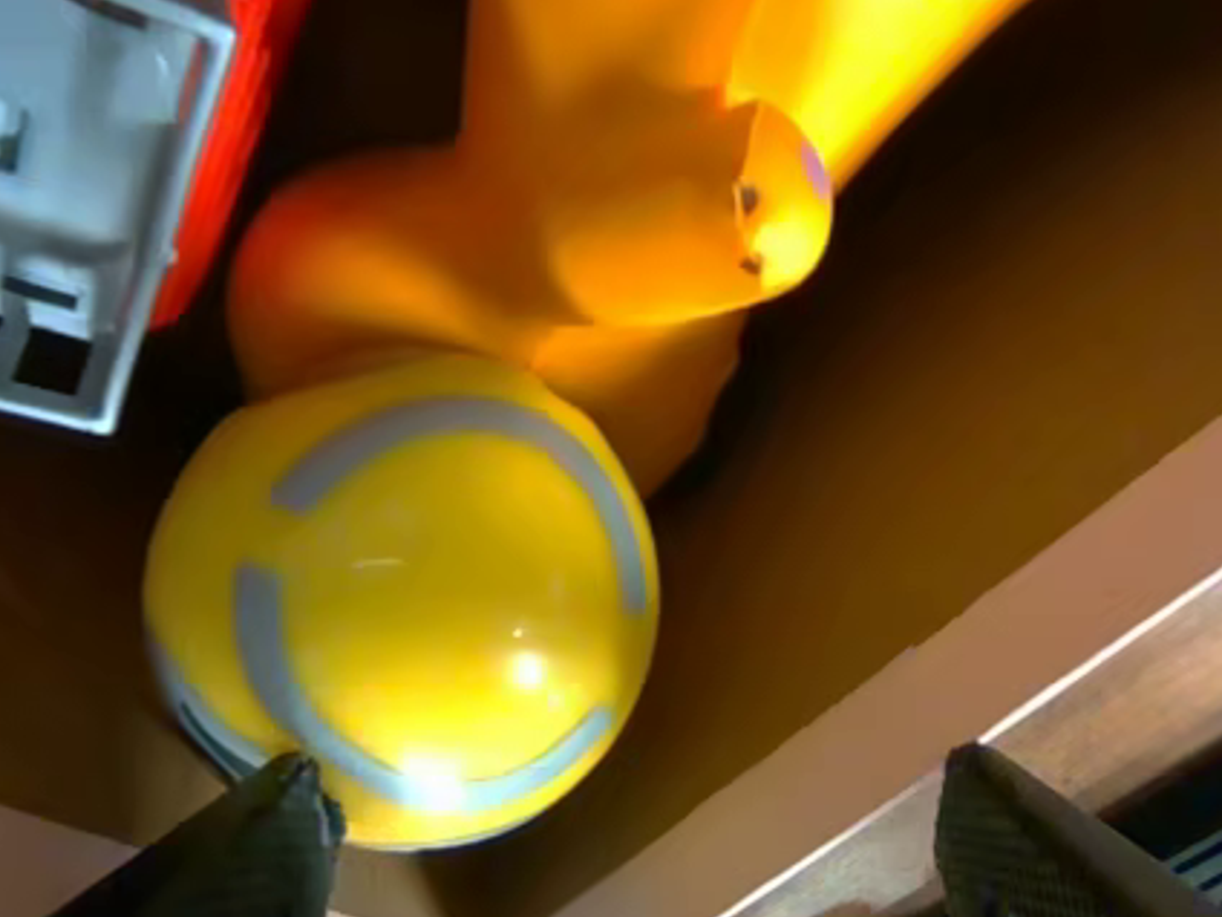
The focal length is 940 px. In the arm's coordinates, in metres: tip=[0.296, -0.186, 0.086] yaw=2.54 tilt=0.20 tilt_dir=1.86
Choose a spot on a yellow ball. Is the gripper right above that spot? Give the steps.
Yellow ball: pixel (404, 575)
Spot straight below the gripper: (619, 713)
Gap right in the image ≈ -0.022 m
Gap up in the image ≈ 0.019 m
Image right, in the arm's axes = (cos(yaw), sin(yaw)) = (cos(2.54), sin(2.54)) = (-0.824, 0.566)
Image up, in the arm's axes = (-sin(yaw), cos(yaw)) = (-0.566, -0.824)
Move = gap right * image right + gap up * image up = -0.022 * (-0.824, 0.566) + 0.019 * (-0.566, -0.824) = (0.007, -0.028) m
Goal = tip + move = (0.296, -0.186) + (0.007, -0.028) = (0.303, -0.214) m
Distance to move = sqrt(0.007^2 + (-0.028)^2) = 0.029 m
Lined up (within 0.02 m)? 0.029 >= 0.02, so no
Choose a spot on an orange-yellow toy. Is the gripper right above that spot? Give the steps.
Orange-yellow toy: pixel (497, 286)
Spot straight below the gripper: (619, 713)
Gap right in the image ≈ -0.010 m
Gap up in the image ≈ 0.041 m
Image right, in the arm's axes = (cos(yaw), sin(yaw)) = (cos(2.54), sin(2.54)) = (-0.824, 0.566)
Image up, in the arm's axes = (-sin(yaw), cos(yaw)) = (-0.566, -0.824)
Move = gap right * image right + gap up * image up = -0.010 * (-0.824, 0.566) + 0.041 * (-0.566, -0.824) = (-0.015, -0.039) m
Goal = tip + move = (0.296, -0.186) + (-0.015, -0.039) = (0.281, -0.225) m
Distance to move = sqrt((-0.015)^2 + (-0.039)^2) = 0.042 m
Lined up (within 0.02 m)? 0.042 >= 0.02, so no
